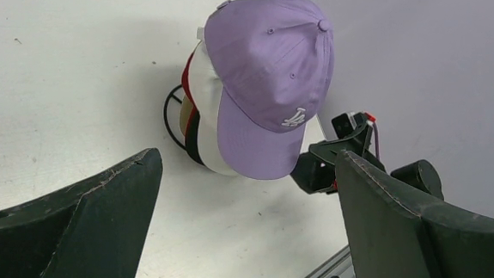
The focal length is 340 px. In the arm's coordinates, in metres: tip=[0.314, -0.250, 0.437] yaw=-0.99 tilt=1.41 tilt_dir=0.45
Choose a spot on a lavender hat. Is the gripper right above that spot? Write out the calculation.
Lavender hat: at (268, 43)
Going straight down, the gripper lands at: (55, 245)
Gap right in the picture ≈ 0.117 m
Gap up in the picture ≈ 0.204 m
Picture right, in the arm's axes = (cos(yaw), sin(yaw)) = (cos(-0.99), sin(-0.99)) = (0.549, -0.836)
Picture up, in the arm's axes = (-sin(yaw), cos(yaw)) = (0.836, 0.549)
Move = gap right * picture right + gap up * picture up = 0.117 * (0.549, -0.836) + 0.204 * (0.836, 0.549) = (0.235, 0.014) m
Target = tip + move = (0.314, -0.250) + (0.235, 0.014) = (0.549, -0.236) m
Length of the move = sqrt(0.235^2 + 0.014^2) = 0.235 m
Lined up (within 0.02 m)? 0.235 >= 0.02, so no
